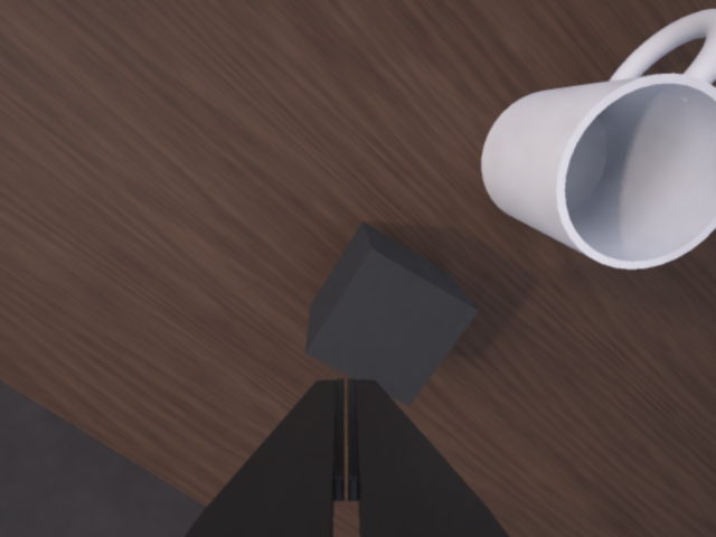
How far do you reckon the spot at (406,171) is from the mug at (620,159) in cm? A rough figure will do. Approx. 11 centimetres.
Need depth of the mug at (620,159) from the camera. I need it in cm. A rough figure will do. Approx. 23 centimetres.
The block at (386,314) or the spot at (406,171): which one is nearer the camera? The block at (386,314).
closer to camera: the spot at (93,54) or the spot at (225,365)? The spot at (93,54).
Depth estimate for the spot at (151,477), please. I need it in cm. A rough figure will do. Approx. 53 centimetres.
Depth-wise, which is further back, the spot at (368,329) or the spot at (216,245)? The spot at (216,245).
